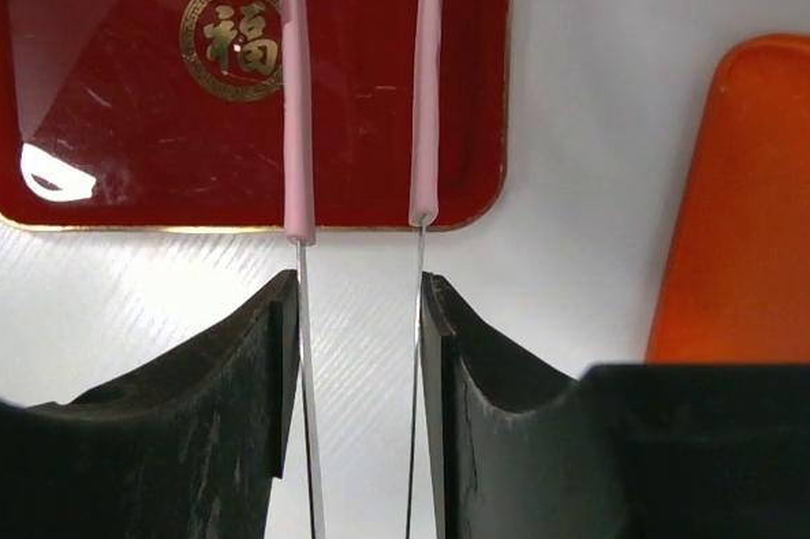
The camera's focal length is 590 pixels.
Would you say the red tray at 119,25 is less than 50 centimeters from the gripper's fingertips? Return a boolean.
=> true
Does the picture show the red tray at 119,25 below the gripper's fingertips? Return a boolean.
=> false
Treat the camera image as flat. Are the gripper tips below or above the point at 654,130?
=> below
